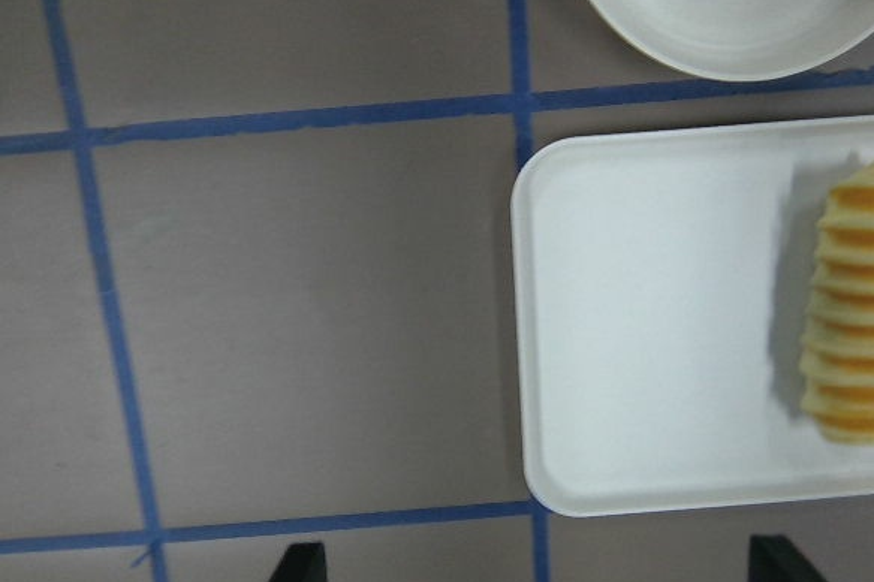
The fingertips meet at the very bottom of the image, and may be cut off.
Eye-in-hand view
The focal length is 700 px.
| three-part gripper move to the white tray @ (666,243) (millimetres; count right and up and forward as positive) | +91, +66, +240 |
